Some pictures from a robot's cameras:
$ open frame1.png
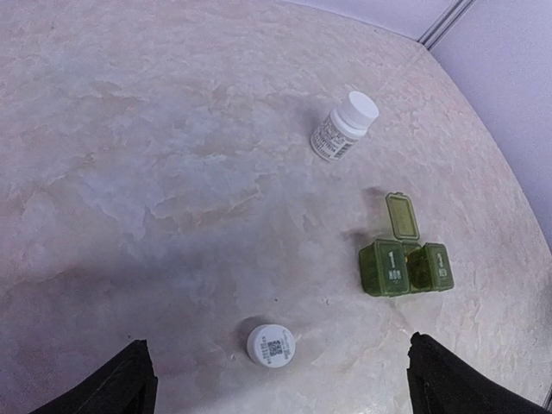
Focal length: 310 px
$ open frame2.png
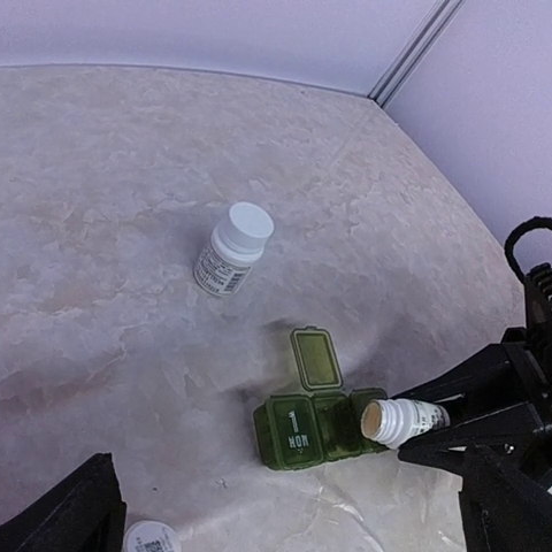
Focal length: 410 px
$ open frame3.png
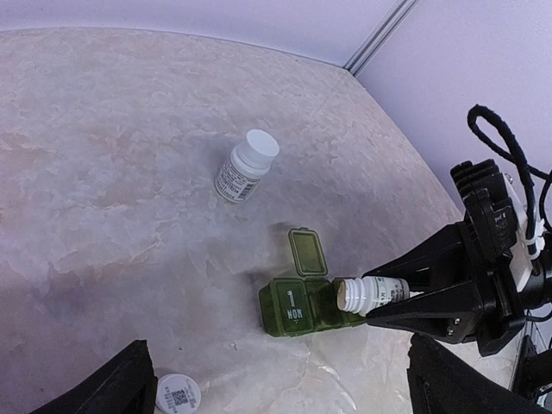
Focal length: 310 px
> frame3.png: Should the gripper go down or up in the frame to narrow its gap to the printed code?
Down
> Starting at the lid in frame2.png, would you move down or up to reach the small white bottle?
Up
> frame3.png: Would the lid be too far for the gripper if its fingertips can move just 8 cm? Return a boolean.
True
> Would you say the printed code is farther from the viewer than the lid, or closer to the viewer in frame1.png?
Closer
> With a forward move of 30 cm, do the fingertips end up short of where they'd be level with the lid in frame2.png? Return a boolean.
False
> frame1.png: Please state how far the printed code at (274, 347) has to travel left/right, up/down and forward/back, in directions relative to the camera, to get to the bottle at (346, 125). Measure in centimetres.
Right by 5.4 cm; up by 14.0 cm; forward by 6.7 cm
